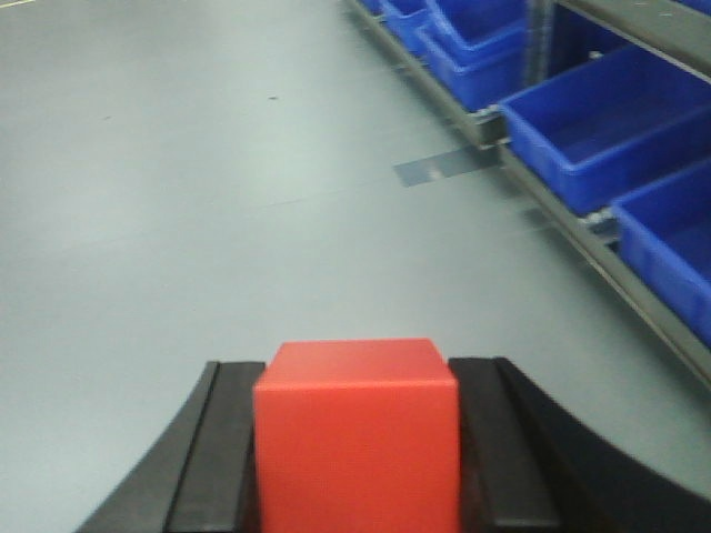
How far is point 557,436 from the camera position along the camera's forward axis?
0.294 ft

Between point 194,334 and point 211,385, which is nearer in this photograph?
point 211,385

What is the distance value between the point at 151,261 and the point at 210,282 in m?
0.23

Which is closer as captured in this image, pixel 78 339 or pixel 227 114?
pixel 78 339

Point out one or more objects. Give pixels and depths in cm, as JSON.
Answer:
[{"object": "bright red block", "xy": [356, 439], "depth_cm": 9.8}]

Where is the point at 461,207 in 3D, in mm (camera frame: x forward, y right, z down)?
(1711, 330, -122)

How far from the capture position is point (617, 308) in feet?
4.41

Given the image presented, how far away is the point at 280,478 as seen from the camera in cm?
10.0

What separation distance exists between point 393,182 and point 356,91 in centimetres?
64.9

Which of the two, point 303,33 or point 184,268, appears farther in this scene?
point 303,33

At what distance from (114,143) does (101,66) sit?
83.6 cm

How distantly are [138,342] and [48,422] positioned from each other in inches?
10.72

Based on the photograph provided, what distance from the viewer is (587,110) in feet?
4.95

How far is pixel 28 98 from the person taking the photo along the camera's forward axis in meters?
2.73

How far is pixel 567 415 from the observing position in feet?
0.32

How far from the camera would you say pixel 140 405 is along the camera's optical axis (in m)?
1.32

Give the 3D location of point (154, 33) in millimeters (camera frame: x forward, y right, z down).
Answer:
(3071, -1099, -1172)

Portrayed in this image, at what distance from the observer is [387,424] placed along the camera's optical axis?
0.10 m
